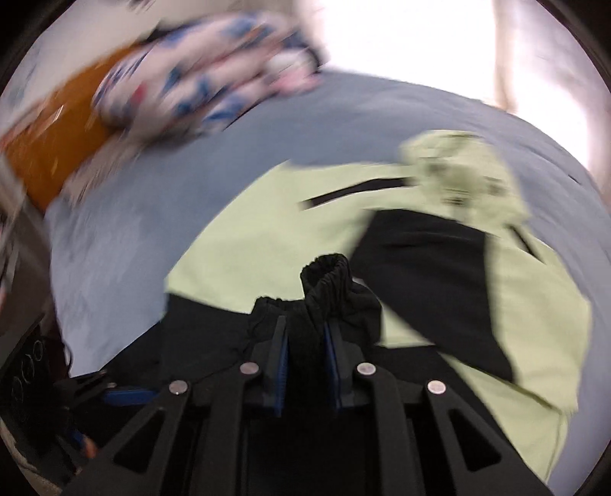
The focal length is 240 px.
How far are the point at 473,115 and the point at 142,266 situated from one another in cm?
98.8

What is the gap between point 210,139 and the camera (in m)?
0.571

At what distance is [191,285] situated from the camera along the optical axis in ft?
0.915

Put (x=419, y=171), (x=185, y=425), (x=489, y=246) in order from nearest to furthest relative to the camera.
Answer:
(x=185, y=425), (x=489, y=246), (x=419, y=171)

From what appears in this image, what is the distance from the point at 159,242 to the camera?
1.142ft

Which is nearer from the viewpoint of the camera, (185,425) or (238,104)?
(185,425)

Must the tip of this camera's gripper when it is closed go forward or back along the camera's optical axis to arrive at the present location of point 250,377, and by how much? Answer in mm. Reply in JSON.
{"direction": "back", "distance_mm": 57}

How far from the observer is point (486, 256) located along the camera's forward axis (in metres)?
0.246

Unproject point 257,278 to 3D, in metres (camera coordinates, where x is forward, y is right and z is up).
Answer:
(0.276, -0.059, -0.018)

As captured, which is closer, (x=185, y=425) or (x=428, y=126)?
(x=185, y=425)

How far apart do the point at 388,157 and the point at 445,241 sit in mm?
225

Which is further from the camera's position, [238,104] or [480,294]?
[238,104]

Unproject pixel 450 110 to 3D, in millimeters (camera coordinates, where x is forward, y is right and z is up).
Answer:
(530, 465, 492)

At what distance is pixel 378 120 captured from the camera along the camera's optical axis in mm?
499

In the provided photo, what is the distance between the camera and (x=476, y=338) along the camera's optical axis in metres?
0.196

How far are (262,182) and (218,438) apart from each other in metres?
0.393

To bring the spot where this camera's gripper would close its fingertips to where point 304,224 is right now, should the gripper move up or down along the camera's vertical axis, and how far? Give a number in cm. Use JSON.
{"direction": "up", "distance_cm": 9.0}

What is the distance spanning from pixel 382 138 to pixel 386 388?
1.680 ft

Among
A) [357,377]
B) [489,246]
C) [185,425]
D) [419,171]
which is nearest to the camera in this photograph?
[185,425]

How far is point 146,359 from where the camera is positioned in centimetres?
22.3

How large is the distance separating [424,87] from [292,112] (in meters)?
0.633

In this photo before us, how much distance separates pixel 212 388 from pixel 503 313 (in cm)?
30.7

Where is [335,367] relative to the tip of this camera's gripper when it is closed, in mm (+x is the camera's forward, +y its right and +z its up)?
(-49, 9, -2)

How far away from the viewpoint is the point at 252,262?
0.287 m

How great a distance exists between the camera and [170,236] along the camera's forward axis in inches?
13.90

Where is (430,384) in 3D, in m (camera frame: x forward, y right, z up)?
(0.066, 0.043, -0.042)

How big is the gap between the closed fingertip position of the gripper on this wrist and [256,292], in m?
0.151
